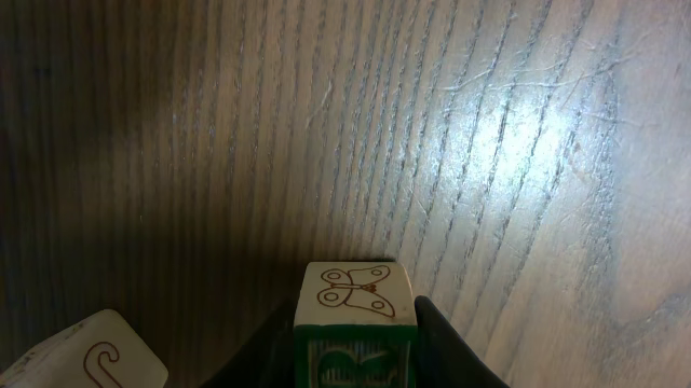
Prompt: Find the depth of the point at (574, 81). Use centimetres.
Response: 9.7

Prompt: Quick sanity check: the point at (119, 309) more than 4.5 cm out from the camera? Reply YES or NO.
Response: YES

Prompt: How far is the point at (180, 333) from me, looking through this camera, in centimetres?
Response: 10.6

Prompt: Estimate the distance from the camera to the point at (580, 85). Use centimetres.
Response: 9.8

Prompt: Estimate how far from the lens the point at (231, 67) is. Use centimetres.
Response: 8.8

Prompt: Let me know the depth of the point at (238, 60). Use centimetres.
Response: 8.9

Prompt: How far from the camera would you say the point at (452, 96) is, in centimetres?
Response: 9.5

